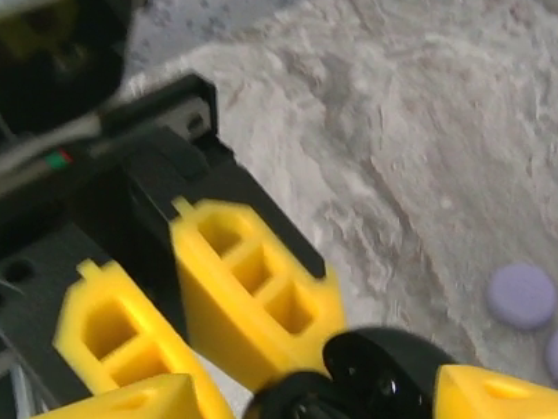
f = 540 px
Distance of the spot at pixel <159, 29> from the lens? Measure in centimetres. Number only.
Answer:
70.3
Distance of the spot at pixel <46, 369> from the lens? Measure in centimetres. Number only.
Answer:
10.5
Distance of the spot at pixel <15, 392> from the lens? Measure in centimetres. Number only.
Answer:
44.2
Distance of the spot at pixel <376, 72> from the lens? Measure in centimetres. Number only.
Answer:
58.2
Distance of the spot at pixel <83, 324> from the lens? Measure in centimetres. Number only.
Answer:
10.9
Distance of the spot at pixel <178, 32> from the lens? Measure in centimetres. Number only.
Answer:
71.8
